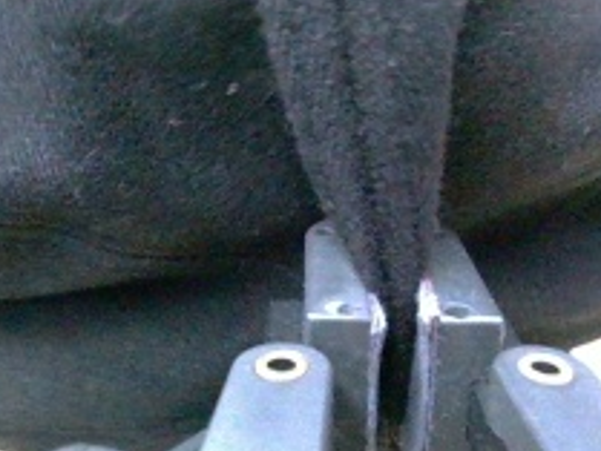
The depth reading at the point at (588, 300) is 12 centimetres.
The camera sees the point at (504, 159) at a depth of 10 centimetres.
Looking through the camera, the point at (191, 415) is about 11 centimetres away.
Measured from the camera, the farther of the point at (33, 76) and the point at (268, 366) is the point at (33, 76).
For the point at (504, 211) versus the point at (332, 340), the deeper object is the point at (504, 211).
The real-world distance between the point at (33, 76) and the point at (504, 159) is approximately 8 centimetres.
